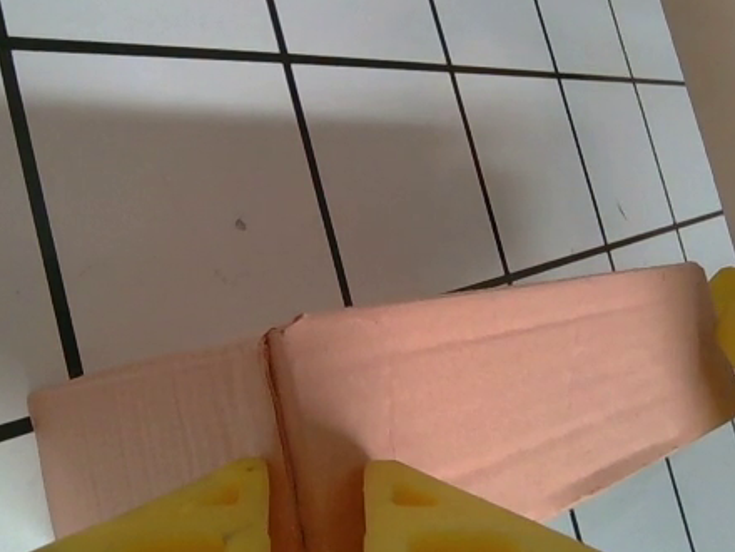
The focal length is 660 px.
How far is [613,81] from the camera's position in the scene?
16.93 inches

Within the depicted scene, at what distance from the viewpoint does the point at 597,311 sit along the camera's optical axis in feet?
0.473

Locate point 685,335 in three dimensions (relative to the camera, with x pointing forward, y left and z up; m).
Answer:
(0.170, -0.078, -0.014)

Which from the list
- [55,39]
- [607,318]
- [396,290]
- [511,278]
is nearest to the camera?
[607,318]

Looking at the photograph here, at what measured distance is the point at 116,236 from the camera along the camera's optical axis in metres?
0.180

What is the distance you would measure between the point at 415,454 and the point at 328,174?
6.15 inches

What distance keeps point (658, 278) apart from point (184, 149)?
5.42 inches

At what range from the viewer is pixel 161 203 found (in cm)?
19.2

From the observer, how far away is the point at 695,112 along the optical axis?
554mm

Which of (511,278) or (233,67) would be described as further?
(511,278)

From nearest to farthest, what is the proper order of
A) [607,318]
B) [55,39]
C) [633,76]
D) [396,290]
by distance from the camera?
[607,318], [55,39], [396,290], [633,76]

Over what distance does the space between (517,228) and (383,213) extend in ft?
0.293

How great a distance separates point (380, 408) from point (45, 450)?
9.9 centimetres

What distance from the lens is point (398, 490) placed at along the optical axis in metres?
0.084

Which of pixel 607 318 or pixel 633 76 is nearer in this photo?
pixel 607 318

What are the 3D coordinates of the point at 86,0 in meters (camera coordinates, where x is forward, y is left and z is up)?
(0.187, 0.084, 0.082)

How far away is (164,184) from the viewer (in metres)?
0.194

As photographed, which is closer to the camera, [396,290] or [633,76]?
[396,290]

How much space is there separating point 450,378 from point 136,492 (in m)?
0.065

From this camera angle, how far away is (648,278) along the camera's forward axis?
0.537 feet

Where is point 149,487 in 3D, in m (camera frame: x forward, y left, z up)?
(0.121, 0.041, -0.040)

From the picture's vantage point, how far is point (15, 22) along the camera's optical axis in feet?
0.559

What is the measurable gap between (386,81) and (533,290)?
0.551 ft
